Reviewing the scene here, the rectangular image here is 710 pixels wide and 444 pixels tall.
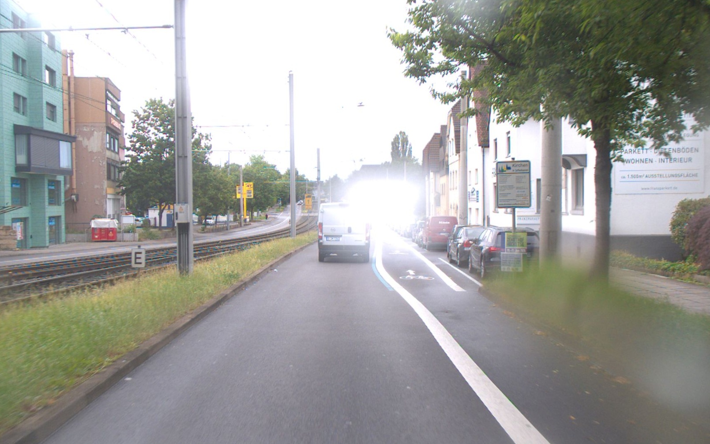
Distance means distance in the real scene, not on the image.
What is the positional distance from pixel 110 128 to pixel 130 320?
234 feet

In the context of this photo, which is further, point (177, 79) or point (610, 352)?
point (177, 79)

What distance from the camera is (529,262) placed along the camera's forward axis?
62.9 ft

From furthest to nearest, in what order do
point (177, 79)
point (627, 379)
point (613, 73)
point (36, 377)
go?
point (177, 79)
point (613, 73)
point (627, 379)
point (36, 377)

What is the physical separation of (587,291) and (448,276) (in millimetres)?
7941

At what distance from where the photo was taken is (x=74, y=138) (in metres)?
72.8

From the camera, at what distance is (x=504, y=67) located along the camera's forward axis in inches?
440

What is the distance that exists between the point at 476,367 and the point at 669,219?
19.9 metres

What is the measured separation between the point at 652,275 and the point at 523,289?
694 centimetres

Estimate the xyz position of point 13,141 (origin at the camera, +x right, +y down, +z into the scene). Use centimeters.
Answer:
(-2547, -576, 5240)

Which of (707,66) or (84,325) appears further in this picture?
(707,66)

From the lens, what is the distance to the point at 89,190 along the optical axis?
73.8 meters

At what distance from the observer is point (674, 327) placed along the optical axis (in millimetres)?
8801

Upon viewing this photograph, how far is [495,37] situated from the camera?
33.0ft

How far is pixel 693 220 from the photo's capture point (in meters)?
18.8

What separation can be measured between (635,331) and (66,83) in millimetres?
73068

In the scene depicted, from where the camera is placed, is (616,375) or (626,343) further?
(626,343)

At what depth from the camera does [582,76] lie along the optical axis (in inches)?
410

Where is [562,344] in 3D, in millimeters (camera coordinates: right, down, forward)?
(2673, 1507, 9256)

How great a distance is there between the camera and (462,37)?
1148 cm

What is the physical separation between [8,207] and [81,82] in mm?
26048

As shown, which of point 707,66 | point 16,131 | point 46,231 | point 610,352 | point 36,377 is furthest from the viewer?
point 46,231

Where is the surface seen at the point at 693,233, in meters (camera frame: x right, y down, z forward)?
(8.81, 0.29, 18.83)
